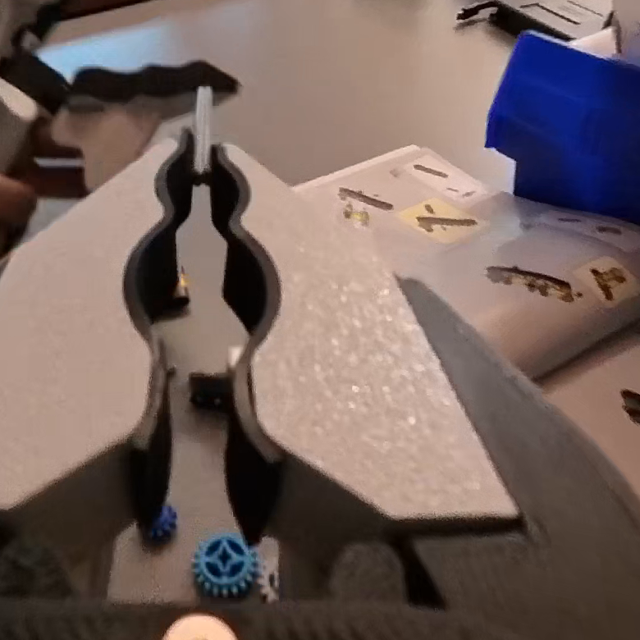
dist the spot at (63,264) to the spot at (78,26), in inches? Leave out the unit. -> 25.5
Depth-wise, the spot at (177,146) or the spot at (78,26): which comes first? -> spot at (177,146)
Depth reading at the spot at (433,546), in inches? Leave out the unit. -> 2.7
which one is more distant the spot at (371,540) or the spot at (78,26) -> spot at (78,26)
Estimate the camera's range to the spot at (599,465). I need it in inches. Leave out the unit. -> 3.1
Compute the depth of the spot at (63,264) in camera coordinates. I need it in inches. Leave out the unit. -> 3.6
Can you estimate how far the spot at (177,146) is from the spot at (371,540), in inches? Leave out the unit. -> 3.1
